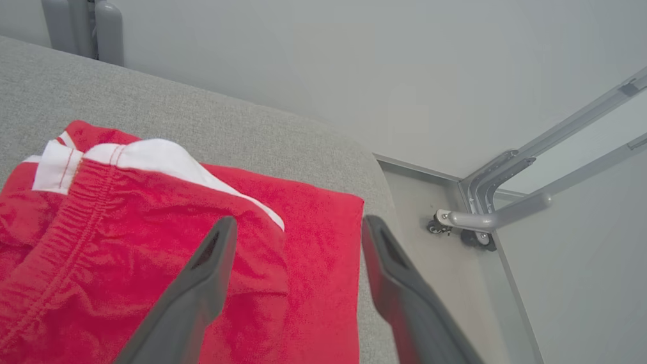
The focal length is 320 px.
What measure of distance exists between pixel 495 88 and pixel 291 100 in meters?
0.436

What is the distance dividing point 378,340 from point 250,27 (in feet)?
1.660

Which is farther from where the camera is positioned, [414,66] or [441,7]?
[414,66]

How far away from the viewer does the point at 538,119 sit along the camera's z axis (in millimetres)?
778

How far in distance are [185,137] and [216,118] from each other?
4.5cm

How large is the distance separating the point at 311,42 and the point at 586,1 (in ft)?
1.522

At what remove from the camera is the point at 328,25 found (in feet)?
1.765

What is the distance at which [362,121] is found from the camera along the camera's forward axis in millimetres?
771

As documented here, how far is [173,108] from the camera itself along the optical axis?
0.949 feet

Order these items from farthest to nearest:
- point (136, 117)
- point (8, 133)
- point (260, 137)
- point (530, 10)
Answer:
point (530, 10)
point (260, 137)
point (136, 117)
point (8, 133)

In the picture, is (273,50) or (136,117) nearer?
(136,117)

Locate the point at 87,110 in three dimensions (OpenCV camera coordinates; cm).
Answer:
(-19.9, -6.0, 24.1)

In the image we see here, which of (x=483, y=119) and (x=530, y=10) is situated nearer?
(x=530, y=10)

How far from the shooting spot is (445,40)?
1.903ft

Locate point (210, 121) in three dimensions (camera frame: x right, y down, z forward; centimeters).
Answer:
(-11.4, -6.1, 30.4)

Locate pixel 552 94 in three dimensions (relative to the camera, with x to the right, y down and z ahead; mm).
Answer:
(504, -192, 721)

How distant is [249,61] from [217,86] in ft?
0.304

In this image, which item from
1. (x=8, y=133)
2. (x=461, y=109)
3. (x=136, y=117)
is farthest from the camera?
(x=461, y=109)

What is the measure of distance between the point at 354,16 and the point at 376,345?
490 millimetres

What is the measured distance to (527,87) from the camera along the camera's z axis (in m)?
0.693

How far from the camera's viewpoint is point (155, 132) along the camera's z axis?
261 mm

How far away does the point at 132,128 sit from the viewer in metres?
0.251

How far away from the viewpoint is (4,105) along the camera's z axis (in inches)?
8.19
